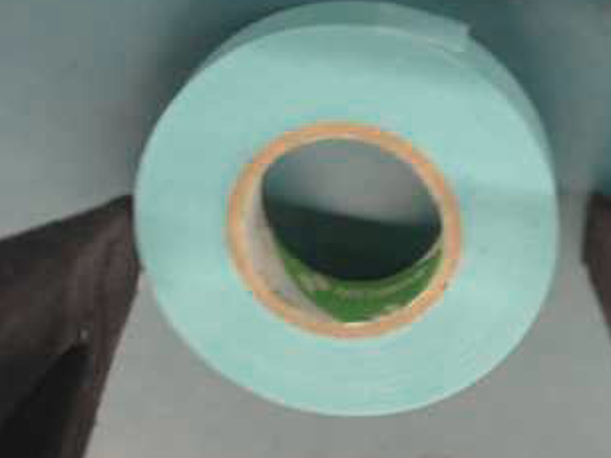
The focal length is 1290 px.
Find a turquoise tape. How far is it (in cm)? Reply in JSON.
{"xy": [403, 72], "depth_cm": 15.0}
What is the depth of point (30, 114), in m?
0.172
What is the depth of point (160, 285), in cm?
16.6
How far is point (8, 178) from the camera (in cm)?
17.6
